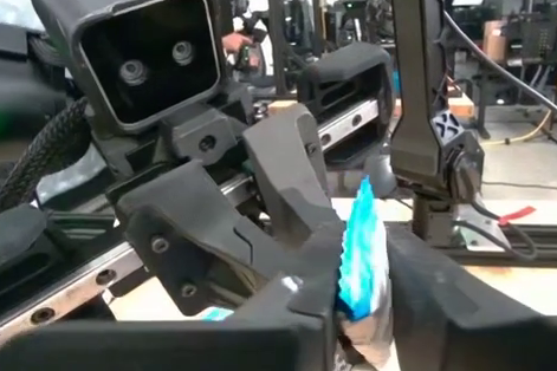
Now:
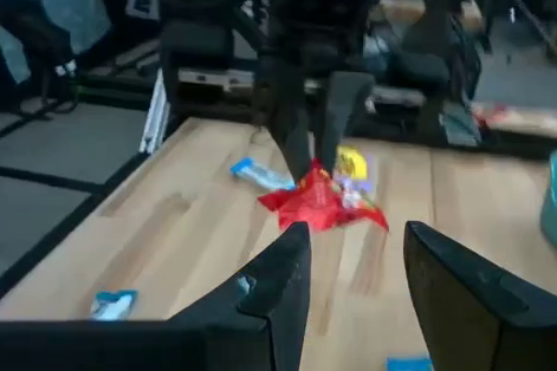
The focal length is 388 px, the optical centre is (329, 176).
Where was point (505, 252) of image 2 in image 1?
out of view
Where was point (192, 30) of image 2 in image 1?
moved
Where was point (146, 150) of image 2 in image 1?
hidden
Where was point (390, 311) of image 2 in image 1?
out of view
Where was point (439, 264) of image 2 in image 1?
on the gripper
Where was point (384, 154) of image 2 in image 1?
hidden
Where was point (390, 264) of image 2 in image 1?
out of view
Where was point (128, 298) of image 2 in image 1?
out of view
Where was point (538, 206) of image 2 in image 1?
out of view
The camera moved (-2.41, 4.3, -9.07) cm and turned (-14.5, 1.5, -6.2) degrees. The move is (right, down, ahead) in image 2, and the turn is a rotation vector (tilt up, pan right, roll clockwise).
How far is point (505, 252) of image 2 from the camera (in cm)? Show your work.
Same point in image 1: out of view, so can't triangulate
Depth ≈ 40.4 cm
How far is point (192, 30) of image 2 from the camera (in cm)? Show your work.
Same point in image 1: it moved, so can't triangulate
Depth ≈ 24.0 cm
